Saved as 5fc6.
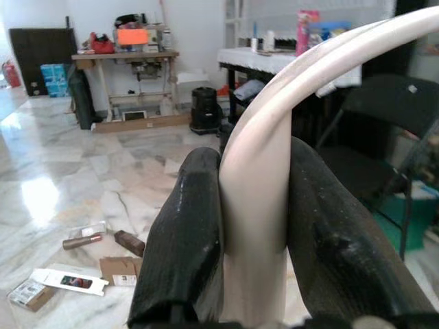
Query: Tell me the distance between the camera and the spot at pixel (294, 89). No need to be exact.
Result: Approx. 6 centimeters.
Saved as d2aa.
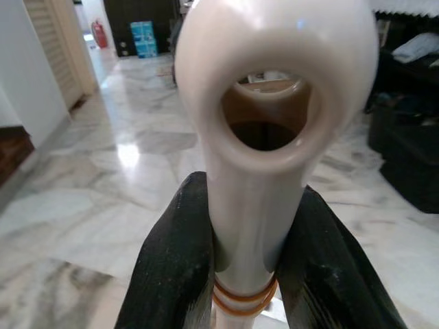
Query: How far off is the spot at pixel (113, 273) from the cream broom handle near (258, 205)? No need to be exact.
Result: Approx. 105 centimeters.
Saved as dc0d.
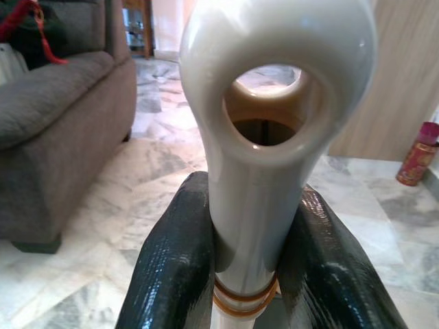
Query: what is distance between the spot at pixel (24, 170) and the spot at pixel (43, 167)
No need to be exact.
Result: Approx. 5 centimeters.
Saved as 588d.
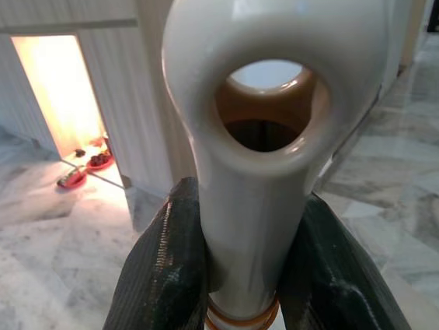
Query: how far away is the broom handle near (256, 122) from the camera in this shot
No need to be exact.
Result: Approx. 6 centimeters.
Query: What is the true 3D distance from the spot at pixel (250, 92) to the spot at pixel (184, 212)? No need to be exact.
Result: Approx. 3 centimeters.
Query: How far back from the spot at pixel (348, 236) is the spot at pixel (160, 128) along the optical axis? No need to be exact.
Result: Approx. 106 centimeters.
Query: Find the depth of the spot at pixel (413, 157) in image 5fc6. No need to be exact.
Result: Approx. 87 centimeters.
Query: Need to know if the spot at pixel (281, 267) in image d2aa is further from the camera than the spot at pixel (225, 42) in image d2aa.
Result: Yep.
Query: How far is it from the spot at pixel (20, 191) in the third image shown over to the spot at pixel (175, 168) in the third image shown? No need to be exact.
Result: Approx. 67 centimeters.
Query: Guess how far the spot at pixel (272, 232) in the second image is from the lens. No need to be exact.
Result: Approx. 7 centimeters.
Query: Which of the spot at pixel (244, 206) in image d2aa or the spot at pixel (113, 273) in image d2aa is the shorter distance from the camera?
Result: The spot at pixel (244, 206) in image d2aa.
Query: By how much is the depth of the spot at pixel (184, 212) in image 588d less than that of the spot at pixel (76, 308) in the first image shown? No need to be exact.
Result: 89 centimeters.
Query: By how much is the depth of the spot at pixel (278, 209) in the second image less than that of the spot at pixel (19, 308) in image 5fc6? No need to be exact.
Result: 91 centimeters.
